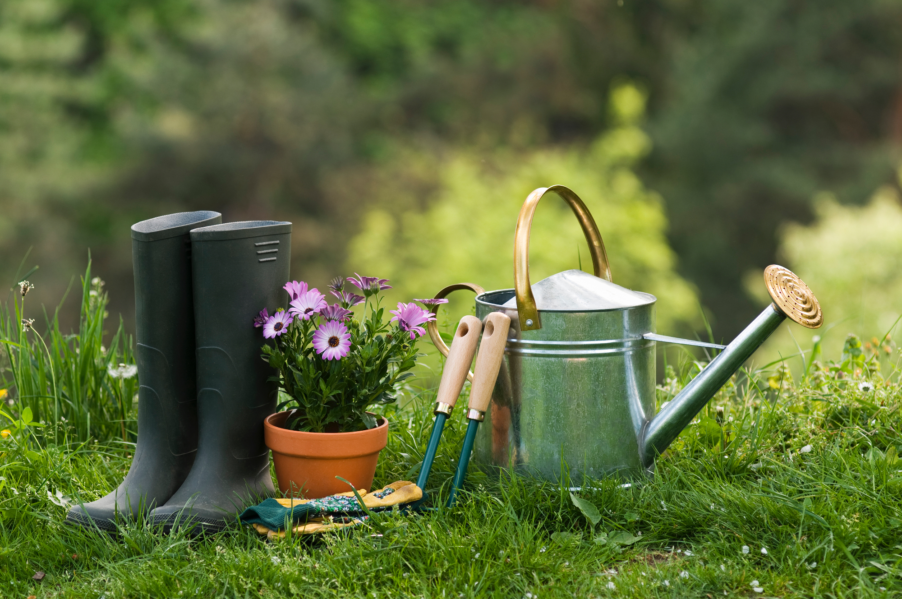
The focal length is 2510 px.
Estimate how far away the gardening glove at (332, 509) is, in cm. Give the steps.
Endpoints: (243, 521), (426, 495)
Physical span ≈ 22.5 cm
Span in the image = √((426 - 243)² + (521 - 495)²) = 185 px
Depth = focal length × physical span / span in the image = 2510 × 22.5 / 185 = 305.3 cm
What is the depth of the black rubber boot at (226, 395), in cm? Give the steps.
Endpoints: (252, 220), (208, 531)
Physical span ≈ 39.0 cm
Span in the image = √((252 - 208)² + (531 - 220)²) = 314 px
Depth = focal length × physical span / span in the image = 2510 × 39.0 / 314 = 311.8 cm
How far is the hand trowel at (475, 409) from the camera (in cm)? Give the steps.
Endpoints: (499, 311), (450, 507)
Physical span ≈ 24.8 cm
Span in the image = √((499 - 450)² + (507 - 311)²) = 202 px
Depth = focal length × physical span / span in the image = 2510 × 24.8 / 202 = 308.2 cm
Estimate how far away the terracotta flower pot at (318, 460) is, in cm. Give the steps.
Endpoints: (264, 440), (387, 440)
Physical span ≈ 15.1 cm
Span in the image = 387 - 264 = 123 px
Depth = focal length × physical span / span in the image = 2510 × 15.1 / 123 = 308.1 cm
